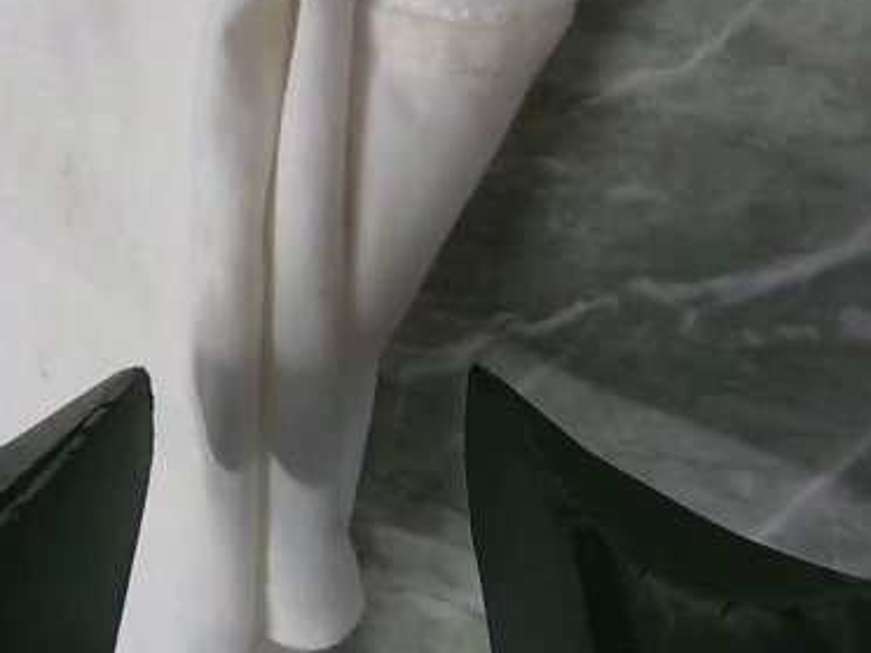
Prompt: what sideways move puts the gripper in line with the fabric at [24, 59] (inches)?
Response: Left by 2 inches

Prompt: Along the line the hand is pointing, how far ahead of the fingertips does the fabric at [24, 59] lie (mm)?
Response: Approx. 44 millimeters

